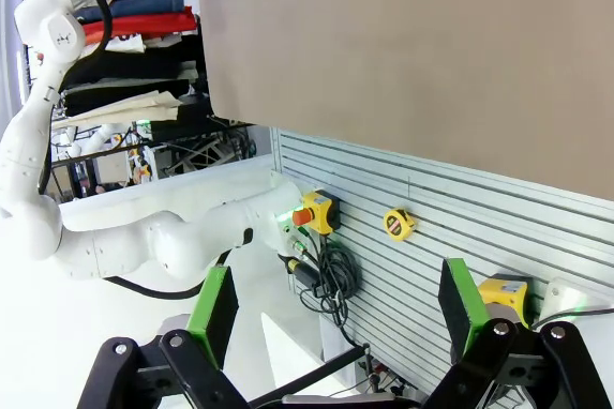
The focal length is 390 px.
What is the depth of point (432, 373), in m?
0.750
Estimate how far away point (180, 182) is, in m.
2.015
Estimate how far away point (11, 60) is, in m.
3.410
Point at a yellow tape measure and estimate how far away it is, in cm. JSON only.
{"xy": [399, 224], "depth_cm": 71.3}
